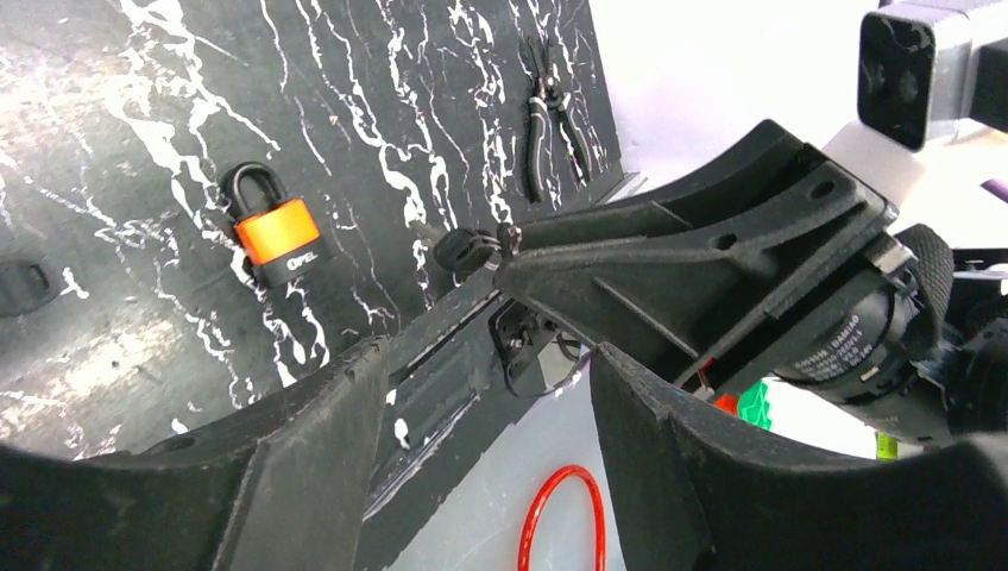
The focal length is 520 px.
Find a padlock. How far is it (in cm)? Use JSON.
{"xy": [278, 232], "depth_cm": 30.2}
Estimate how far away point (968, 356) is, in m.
0.185
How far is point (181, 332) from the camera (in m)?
0.282
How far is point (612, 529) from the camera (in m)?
0.673
